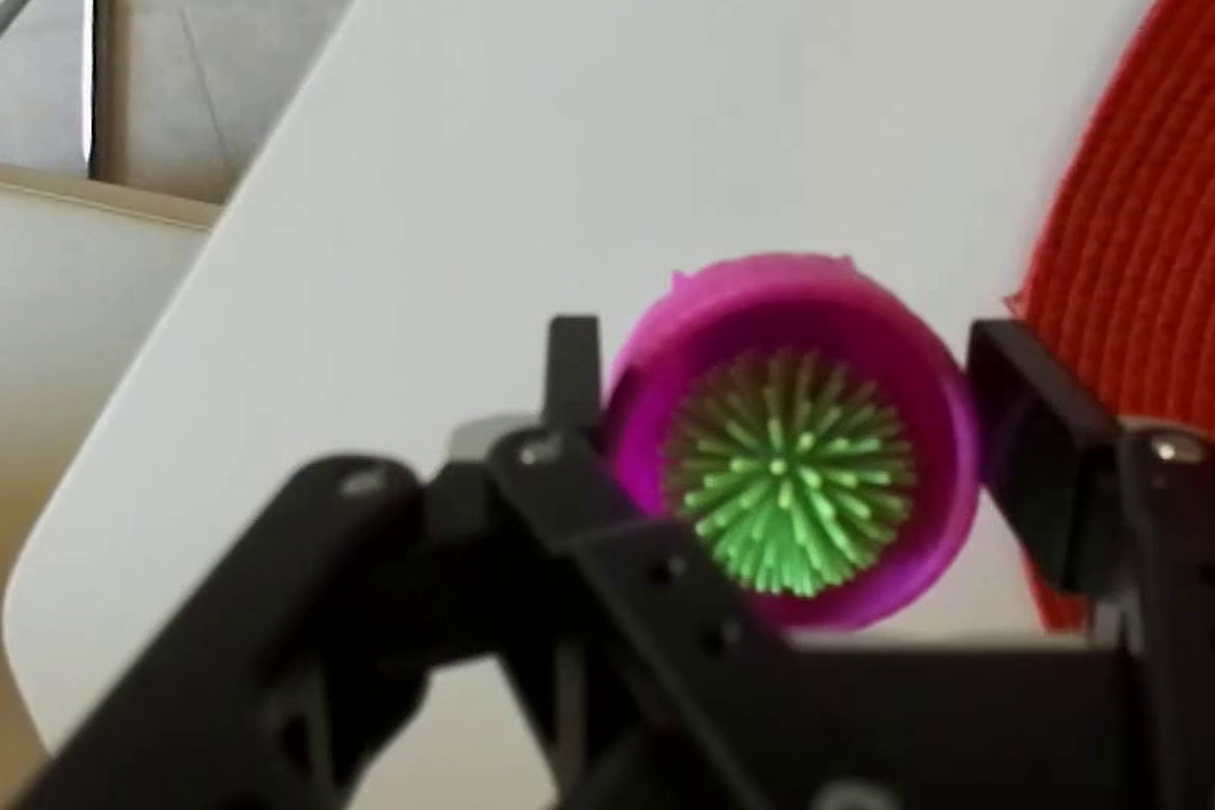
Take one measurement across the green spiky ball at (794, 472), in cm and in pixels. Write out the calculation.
Actual size ≈ 3.7 cm
Edge pixels: (708, 372), (873, 563)
Size in the image = √((873 − 708)² + (563 − 372)²) = 252 px
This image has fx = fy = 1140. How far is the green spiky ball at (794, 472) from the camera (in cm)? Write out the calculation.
Depth = focal length × actual size / size in the image = 1140 × 3.7 / 252 = 16.7 cm
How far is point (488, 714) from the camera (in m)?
0.31
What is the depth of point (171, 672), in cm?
9.0
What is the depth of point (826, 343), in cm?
16.7
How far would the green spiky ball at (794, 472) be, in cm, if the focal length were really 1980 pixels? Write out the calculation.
Depth = focal length × actual size / size in the image = 1980 × 3.7 / 252 = 29.1 cm
